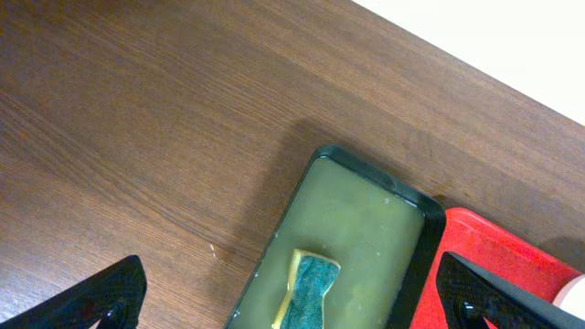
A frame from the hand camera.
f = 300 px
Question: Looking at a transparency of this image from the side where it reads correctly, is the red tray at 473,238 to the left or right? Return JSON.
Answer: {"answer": "right"}

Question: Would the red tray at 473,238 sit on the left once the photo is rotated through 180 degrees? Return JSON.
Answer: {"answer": "yes"}

